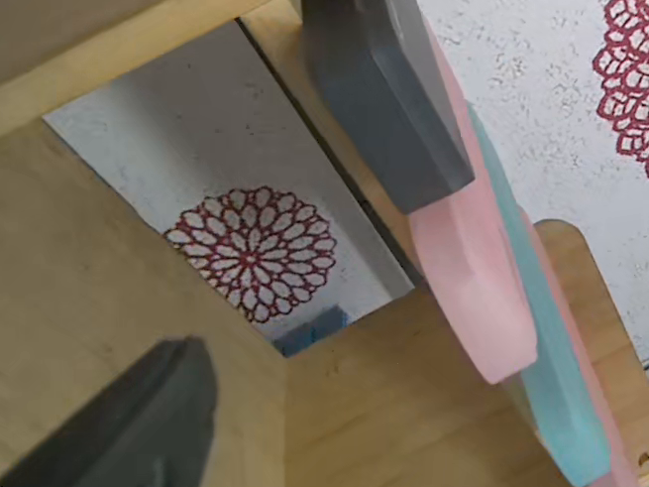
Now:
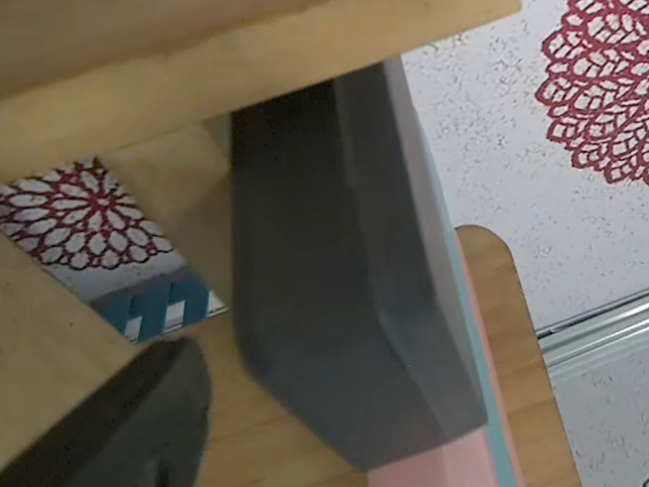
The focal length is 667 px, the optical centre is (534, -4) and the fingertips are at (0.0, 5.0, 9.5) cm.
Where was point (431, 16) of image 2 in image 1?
out of view
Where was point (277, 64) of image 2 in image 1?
out of view
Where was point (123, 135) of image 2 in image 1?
[247, 4]
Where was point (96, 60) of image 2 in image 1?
out of view
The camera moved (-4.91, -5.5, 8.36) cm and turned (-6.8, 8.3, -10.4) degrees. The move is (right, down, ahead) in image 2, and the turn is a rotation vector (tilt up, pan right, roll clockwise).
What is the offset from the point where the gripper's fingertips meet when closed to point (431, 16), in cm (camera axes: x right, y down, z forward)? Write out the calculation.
In image 1: out of view, so can't triangulate
Depth by eye ≈ 9.4 cm
Right of the camera = (x − centre x) × depth ÷ focal length = (431 − 534) × 9.4 ÷ 667 = -1.5 cm
Down from the camera = (y − centre y) × depth ÷ focal length = (16 − (-4)) × 9.4 ÷ 667 = 0.3 cm
Offset = (right, down, depth) − fingertips = (-1.5, 0.3, 9.4) − (0.0, 5.0, 9.5) = (-1.5, -4.7, -0.1) cm
Between the fingers? no
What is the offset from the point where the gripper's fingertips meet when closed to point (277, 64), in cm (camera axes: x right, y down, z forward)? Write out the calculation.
In image 1: out of view, so can't triangulate
Depth by eye ≈ 9.1 cm
Right of the camera = (x − centre x) × depth ÷ focal length = (277 − 534) × 9.1 ÷ 667 = -3.5 cm
Down from the camera = (y − centre y) × depth ÷ focal length = (64 − (-4)) × 9.1 ÷ 667 = 0.9 cm
Offset = (right, down, depth) − fingertips = (-3.5, 0.9, 9.1) − (0.0, 5.0, 9.5) = (-3.5, -4.1, -0.4) cm
Between the fingers? no
